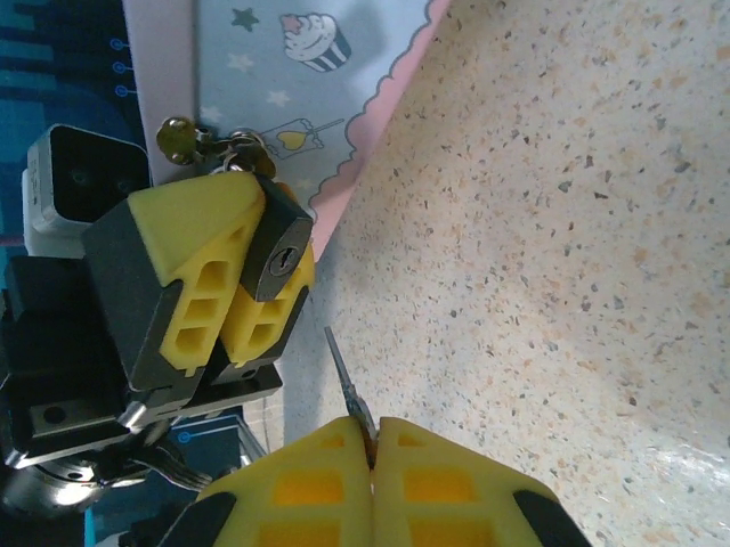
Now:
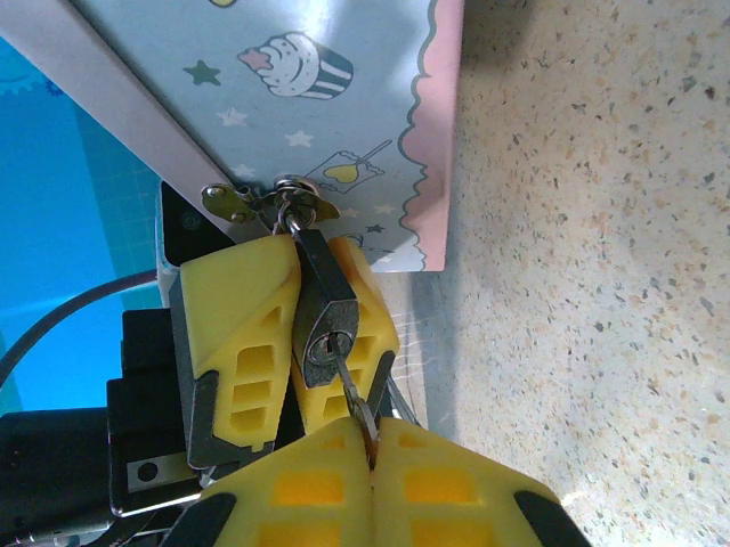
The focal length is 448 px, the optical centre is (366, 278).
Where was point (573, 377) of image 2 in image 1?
[431, 362]
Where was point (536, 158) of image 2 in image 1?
[411, 187]
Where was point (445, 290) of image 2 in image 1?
[317, 312]
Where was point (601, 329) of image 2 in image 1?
[455, 315]
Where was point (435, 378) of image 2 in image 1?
[297, 405]
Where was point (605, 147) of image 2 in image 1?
[462, 176]
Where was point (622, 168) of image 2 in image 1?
[473, 190]
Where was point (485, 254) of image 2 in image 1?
[361, 271]
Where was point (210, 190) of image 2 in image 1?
moved
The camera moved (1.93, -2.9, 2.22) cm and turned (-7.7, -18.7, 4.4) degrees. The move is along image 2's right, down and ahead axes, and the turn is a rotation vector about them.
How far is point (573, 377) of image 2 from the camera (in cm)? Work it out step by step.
Same point in image 1: (431, 362)
Lens distortion: small
Corrected for the turn = (431, 362) rotated by (7.7, 18.7, -4.4) degrees = (596, 294)
Shift in y = 294 - 377 = -83 px
Pixels from centre = 294 - 278 = 16 px
Depth = (focal length * move down - pixels from centre * move ahead) / shift = (448 * (-2.9) - 16 * 2.22) / (-83) = (-1299.2 - 35.52) / (-83) = -1334.72 / (-83) = 16.1 cm
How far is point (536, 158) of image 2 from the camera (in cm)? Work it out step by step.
Same point in image 1: (411, 187)
Lens distortion: small
Corrected for the turn = (411, 187) rotated by (7.7, 18.7, -4.4) degrees = (564, 100)
Shift in y = 100 - 158 = -58 px
Pixels from centre = 100 - 278 = -178 px
Depth = (focal length * move down - pixels from centre * move ahead) / shift = (448 * (-2.9) - (-178) * 2.22) / (-58) = (-1299.2 - (-395.16)) / (-58) = -904.04 / (-58) = 15.6 cm
